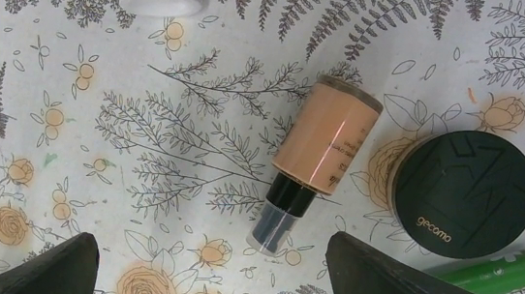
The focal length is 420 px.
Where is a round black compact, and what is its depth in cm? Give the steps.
Pixel: (462, 185)
Opposite edges: (444, 134), (485, 255)
Apparent span = √((485 - 444)² + (255 - 134)²) = 128 px
True span ≈ 6.2 cm
Depth = focal length · true span / apparent span = 420 · 6.2 / 128 = 20.3 cm
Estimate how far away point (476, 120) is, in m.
0.217
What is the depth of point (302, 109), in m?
0.210
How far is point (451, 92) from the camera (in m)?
0.218
